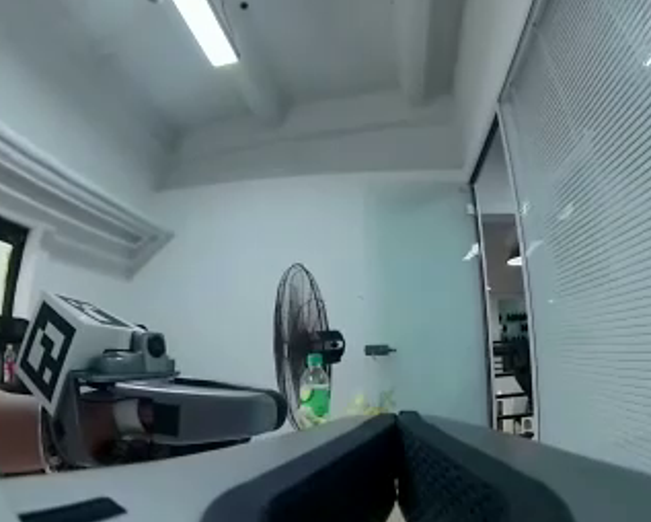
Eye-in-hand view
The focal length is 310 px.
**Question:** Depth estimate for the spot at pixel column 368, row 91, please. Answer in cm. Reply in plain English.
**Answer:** From the lens, the spot at pixel column 368, row 91 is about 276.3 cm away.

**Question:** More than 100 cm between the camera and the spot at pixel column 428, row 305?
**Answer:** Yes.

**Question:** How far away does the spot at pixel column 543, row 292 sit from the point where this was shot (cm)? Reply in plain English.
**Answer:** Relative to the camera, the spot at pixel column 543, row 292 sits at a depth of 104.6 cm.

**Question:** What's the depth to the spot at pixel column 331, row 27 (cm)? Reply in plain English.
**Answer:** The camera is separated from the spot at pixel column 331, row 27 by 216.2 cm.

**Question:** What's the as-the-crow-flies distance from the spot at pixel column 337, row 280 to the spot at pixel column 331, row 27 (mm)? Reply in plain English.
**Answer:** Straight-line distance, the spot at pixel column 337, row 280 to the spot at pixel column 331, row 27: 1997 mm.

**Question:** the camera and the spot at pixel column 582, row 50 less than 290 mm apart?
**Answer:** No.

